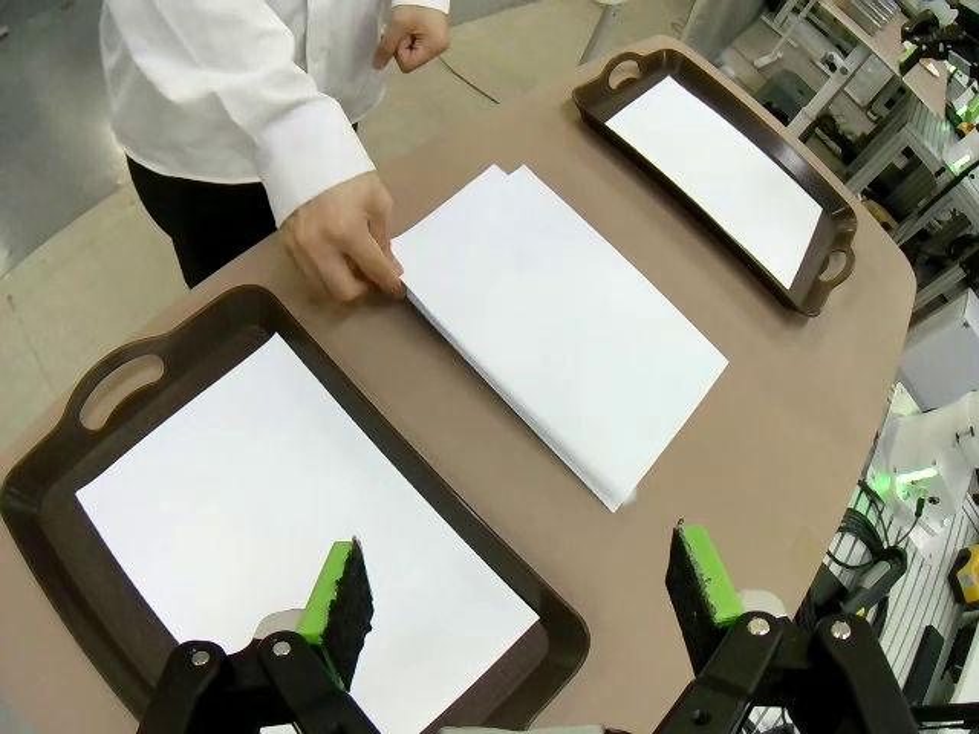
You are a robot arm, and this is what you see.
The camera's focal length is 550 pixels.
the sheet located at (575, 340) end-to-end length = 30.5cm
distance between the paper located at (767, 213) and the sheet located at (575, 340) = 36.5cm
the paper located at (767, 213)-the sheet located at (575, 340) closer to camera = The sheet
